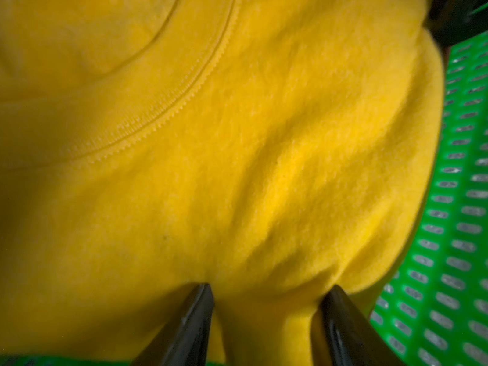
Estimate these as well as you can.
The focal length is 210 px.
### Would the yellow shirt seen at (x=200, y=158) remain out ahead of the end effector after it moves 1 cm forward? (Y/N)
Y

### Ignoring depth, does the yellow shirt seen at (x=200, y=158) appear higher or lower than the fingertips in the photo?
The yellow shirt seen at (x=200, y=158) is higher in the photo.

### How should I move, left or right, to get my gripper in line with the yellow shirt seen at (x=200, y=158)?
Left for the yellow shirt seen at (x=200, y=158).

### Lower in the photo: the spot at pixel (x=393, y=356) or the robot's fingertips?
The spot at pixel (x=393, y=356) is lower in the photo.

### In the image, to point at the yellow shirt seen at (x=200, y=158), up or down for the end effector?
Head up to aim at the yellow shirt seen at (x=200, y=158).

